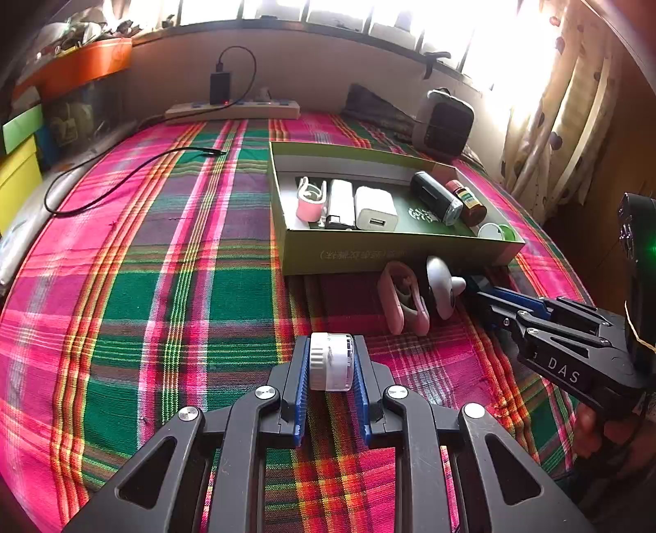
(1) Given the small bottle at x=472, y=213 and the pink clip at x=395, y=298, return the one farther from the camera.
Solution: small bottle
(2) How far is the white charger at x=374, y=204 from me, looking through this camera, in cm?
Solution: 19.2
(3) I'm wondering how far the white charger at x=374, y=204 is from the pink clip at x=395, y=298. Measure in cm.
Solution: 8.7
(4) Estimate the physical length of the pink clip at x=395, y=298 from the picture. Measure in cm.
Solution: 4.4
